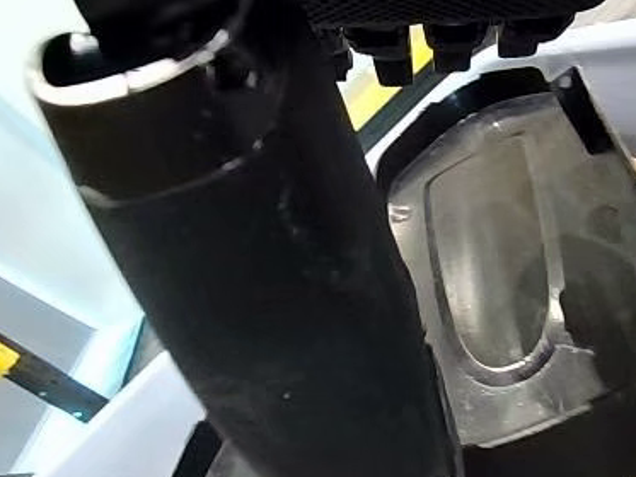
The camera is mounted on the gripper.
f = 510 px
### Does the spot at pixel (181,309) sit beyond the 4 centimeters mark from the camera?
Yes.

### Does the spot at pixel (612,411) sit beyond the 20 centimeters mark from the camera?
No.

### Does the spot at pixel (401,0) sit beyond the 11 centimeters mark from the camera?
No.

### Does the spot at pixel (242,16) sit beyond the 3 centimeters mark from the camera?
Yes.

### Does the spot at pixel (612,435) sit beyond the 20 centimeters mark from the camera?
No.

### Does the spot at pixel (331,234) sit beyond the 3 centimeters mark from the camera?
Yes.

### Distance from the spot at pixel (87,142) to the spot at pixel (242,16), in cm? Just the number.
2.1

